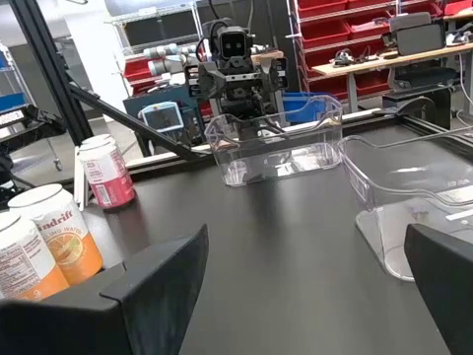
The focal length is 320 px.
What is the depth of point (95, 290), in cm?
6.1
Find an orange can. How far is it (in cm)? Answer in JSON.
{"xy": [45, 205], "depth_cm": 35.7}
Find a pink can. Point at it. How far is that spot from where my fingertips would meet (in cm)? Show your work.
Where the fingertips would meet: at (308, 233), depth ≈ 10.9 cm
Pink can: at (101, 157), depth ≈ 57.8 cm
Forward = object depth - fingertip depth = 57.8 - 10.9 = 46.9 cm
Right of the fingertips ≈ -33.1 cm
Down from the fingertips ≈ -5.8 cm
Total distance = √(forward² + right² + down²) = √(46.9² + (-33.1)² + (-5.8)²) = 57.7 cm
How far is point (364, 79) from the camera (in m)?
3.19
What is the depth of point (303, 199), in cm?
50.2
